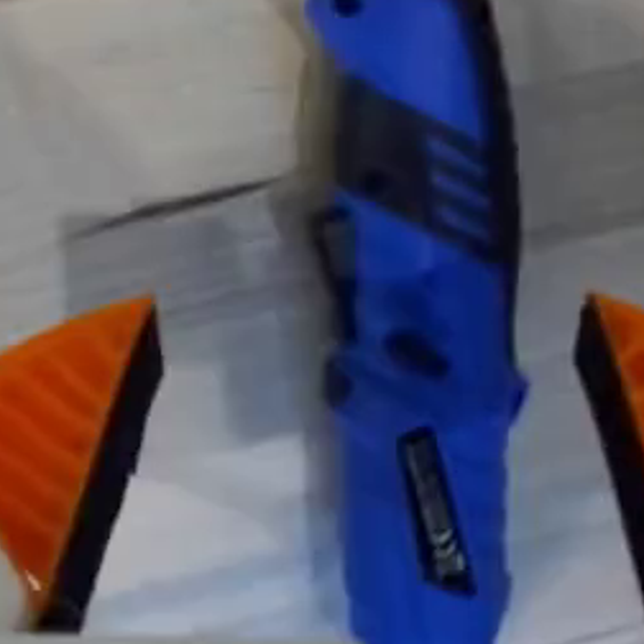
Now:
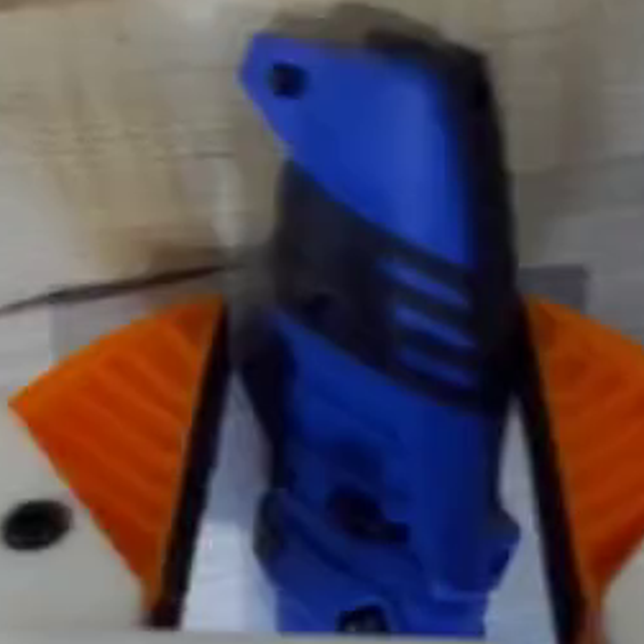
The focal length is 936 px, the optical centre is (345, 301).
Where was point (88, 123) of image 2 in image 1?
[167, 68]
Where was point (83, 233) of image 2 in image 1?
[163, 158]
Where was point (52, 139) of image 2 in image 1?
[140, 82]
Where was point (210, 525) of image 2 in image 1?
[276, 397]
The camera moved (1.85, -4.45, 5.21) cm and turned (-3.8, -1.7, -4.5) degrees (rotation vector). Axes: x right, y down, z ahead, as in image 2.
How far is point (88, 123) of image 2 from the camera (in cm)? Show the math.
In image 1: (167, 68)
Lens distortion: small
Corrected for the turn = (167, 68) rotated by (3.8, 1.7, 4.5) degrees = (214, -10)
Shift in y = -10 - 123 = -133 px
Pixels from centre = -10 - 301 = -311 px
Depth = (focal length * move down - pixels from centre * move ahead) / shift = (936 * (-4.45) - (-311) * 5.21) / (-133) = (-4165.2 - (-1620.31)) / (-133) = -2544.89 / (-133) = 19.1 cm
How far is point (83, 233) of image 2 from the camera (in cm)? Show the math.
In image 1: (163, 158)
Lens distortion: small
Corrected for the turn = (163, 158) rotated by (3.8, 1.7, 4.5) degrees = (204, 82)
Shift in y = 82 - 233 = -151 px
Pixels from centre = 82 - 301 = -219 px
Depth = (focal length * move down - pixels from centre * move ahead) / shift = (936 * (-4.45) - (-219) * 5.21) / (-151) = (-4165.2 - (-1140.99)) / (-151) = -3024.21 / (-151) = 20.0 cm
